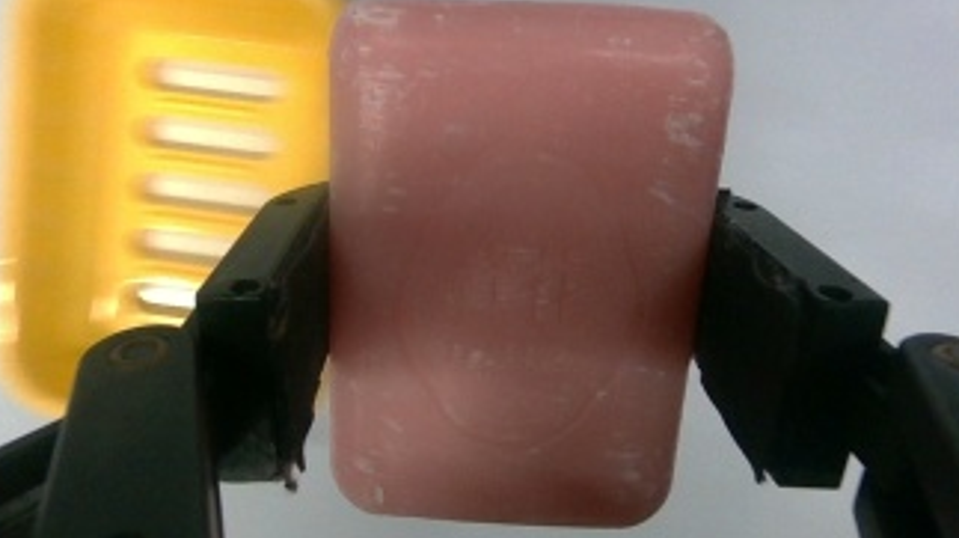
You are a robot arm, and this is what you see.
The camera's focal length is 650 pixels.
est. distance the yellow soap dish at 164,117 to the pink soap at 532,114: 153 mm
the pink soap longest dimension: 66 mm
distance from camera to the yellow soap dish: 194 mm
